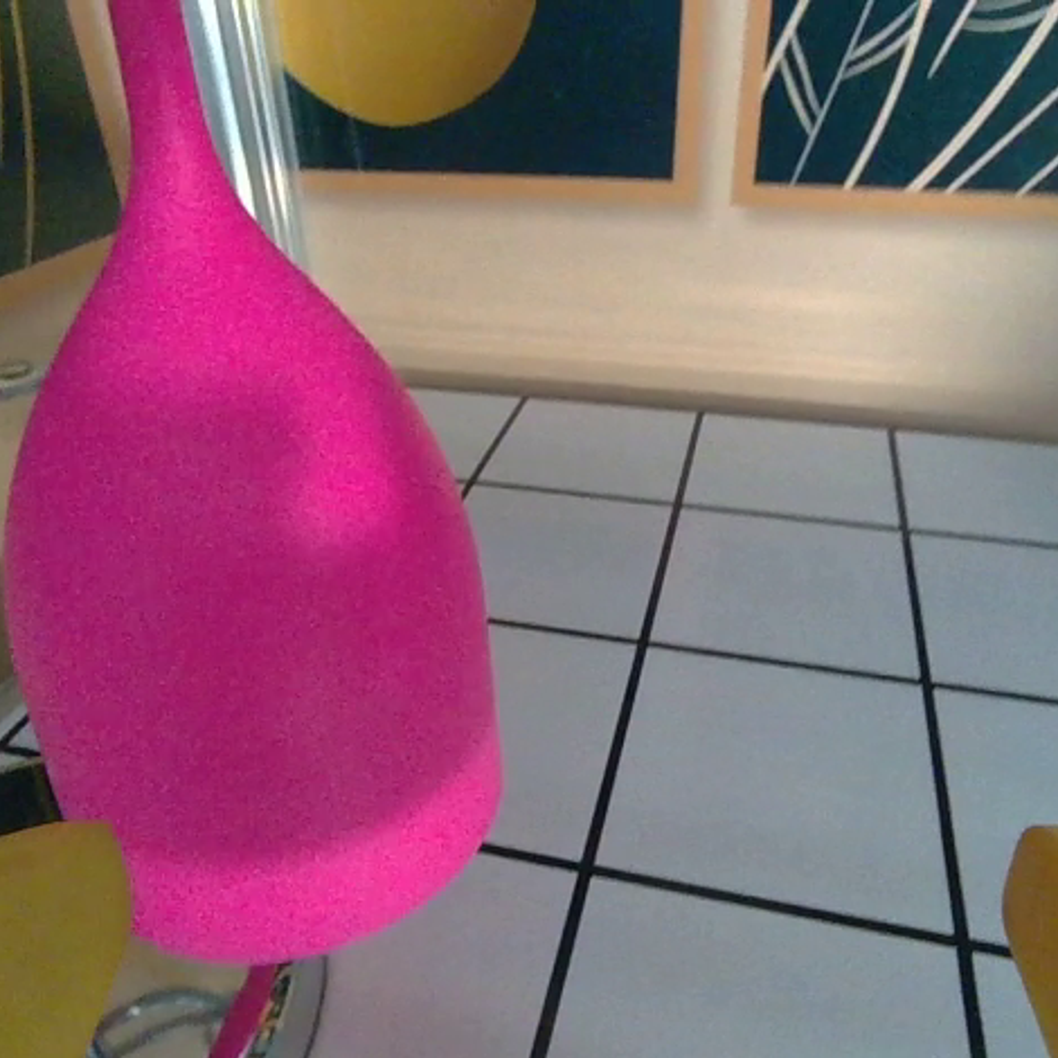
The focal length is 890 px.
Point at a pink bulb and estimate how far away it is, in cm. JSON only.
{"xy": [250, 566], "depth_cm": 11.8}
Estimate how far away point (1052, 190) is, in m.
0.421
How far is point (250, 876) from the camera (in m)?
0.130
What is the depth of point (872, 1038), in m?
0.210
